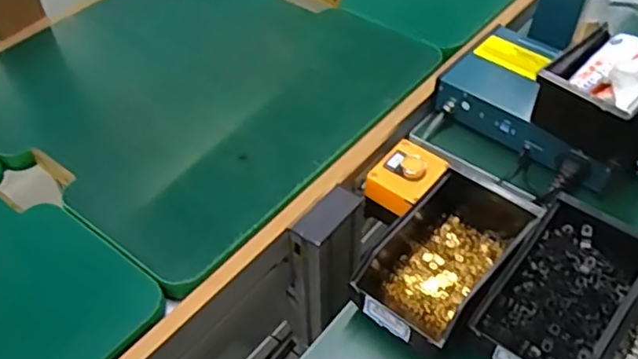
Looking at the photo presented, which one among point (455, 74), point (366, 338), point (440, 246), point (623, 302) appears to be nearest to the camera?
point (623, 302)

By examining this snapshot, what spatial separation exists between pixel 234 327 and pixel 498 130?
1.278 ft

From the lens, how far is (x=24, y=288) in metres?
0.595

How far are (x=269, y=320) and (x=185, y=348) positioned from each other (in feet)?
1.231

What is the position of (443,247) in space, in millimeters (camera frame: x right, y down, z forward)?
(130, 72, 642)

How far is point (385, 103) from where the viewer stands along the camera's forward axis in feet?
2.614

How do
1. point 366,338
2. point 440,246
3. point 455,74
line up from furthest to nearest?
point 455,74, point 440,246, point 366,338

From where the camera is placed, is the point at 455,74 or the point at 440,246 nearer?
the point at 440,246

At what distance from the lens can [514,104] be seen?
747mm

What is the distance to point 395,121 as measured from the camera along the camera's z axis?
0.757m

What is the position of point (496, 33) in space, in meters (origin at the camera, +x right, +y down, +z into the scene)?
(0.237, -0.194, 0.829)

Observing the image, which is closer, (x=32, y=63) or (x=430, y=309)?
(x=430, y=309)

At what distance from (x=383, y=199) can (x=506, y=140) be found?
0.182m

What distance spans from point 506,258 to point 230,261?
0.262 meters

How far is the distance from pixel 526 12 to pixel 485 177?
330 mm

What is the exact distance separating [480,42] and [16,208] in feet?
1.974

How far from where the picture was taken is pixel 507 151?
0.753m

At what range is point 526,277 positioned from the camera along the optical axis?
0.572 metres

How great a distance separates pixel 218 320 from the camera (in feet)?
2.014

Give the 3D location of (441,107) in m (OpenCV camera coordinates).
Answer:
(0.153, -0.091, 0.779)

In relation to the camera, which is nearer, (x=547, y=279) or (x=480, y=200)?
(x=547, y=279)

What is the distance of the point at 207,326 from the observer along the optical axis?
0.601 metres

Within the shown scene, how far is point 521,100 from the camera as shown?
74.7cm
